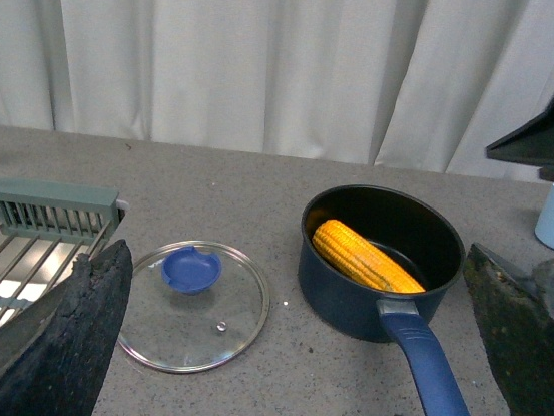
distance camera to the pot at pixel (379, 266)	16.6 inches
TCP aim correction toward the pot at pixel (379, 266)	Right by 4.7 inches / down by 8.7 inches
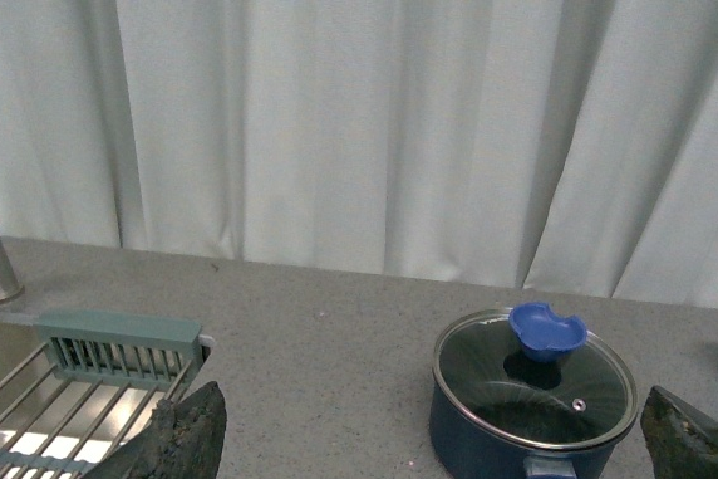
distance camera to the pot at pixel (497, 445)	14.6 inches
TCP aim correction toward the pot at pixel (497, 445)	Right by 2.9 inches / down by 8.1 inches
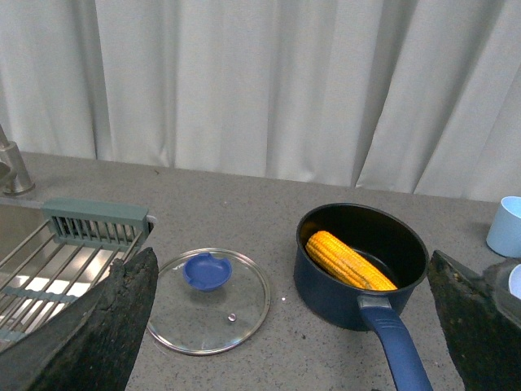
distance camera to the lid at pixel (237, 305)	16.9 inches
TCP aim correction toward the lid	Left by 1.6 inches / down by 10.5 inches
